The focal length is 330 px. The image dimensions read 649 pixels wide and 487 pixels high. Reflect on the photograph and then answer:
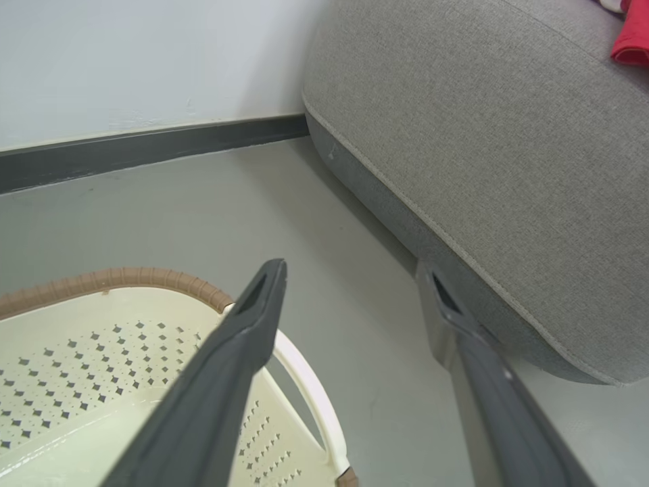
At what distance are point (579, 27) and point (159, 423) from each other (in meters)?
0.392

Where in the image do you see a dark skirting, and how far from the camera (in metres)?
[84,159], 0.396 metres

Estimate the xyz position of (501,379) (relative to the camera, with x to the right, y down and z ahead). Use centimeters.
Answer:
(4.2, 3.2, 7.3)

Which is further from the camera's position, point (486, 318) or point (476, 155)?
point (486, 318)

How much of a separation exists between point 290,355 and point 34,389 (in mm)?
169

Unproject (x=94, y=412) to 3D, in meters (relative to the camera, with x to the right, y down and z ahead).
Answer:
(-0.178, 0.131, 0.252)

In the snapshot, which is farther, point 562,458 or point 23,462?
point 23,462

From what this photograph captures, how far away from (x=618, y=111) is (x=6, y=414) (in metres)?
0.487

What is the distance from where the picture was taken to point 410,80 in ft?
1.130

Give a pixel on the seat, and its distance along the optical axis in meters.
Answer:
(522, 170), 0.290 meters

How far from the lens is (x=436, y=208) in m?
0.367

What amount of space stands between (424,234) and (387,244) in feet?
0.377

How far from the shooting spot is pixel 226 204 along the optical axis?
0.453 m

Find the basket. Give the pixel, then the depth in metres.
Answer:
(84, 338), 0.206 metres

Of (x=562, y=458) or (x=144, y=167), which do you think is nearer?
(x=562, y=458)

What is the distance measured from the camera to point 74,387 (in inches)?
8.99

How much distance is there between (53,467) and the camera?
23.0cm

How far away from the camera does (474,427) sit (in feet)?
0.234

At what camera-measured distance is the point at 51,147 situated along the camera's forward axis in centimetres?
36.7

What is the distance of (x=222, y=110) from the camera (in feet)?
1.566
